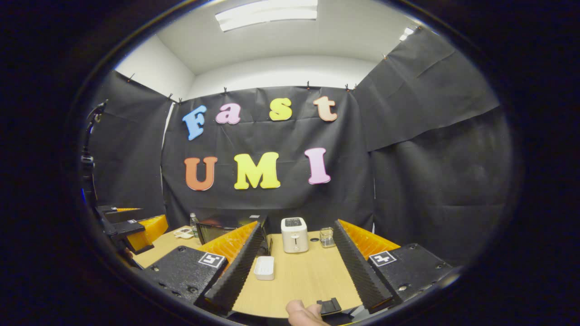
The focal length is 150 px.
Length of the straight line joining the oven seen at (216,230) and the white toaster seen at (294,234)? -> 36.5cm.
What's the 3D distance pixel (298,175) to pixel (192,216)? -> 78.5cm.
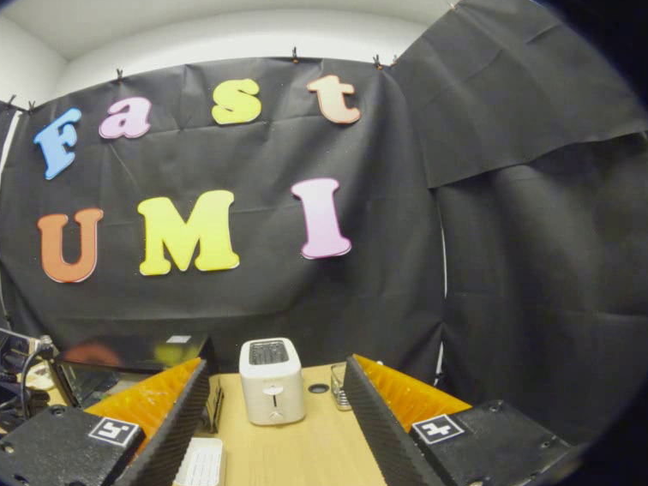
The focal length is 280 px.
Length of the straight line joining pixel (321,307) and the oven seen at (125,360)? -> 64.0cm.
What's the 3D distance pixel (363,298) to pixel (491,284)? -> 44.5cm.
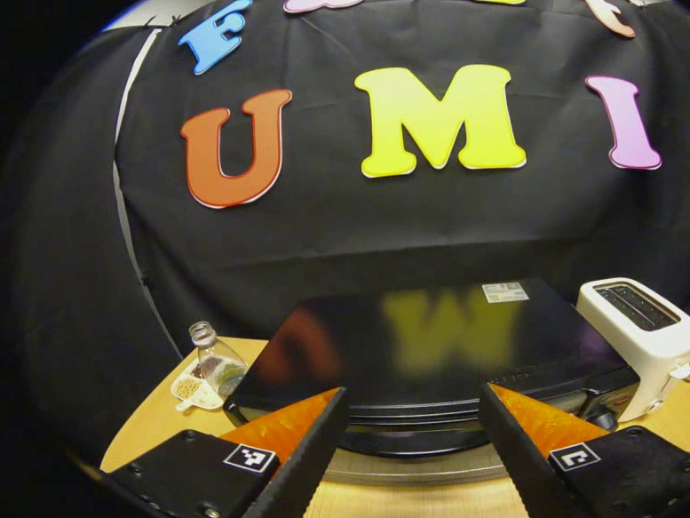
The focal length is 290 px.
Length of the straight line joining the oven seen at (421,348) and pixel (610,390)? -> 14.8cm.
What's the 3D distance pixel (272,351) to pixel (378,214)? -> 37.5cm.
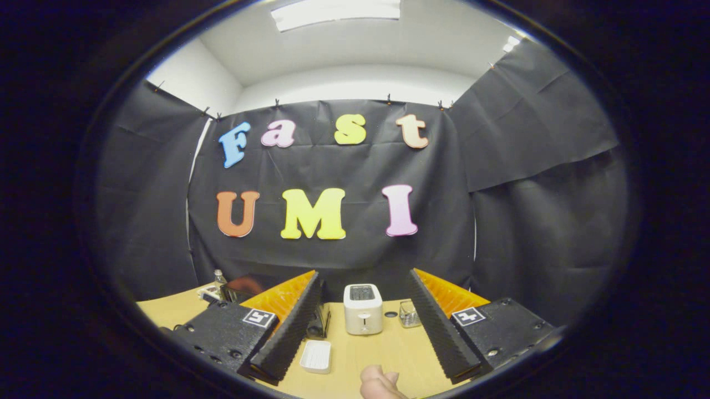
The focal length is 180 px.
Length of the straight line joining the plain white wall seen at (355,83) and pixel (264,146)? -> 110.4cm.
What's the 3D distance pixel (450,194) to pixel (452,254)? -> 38.3cm.
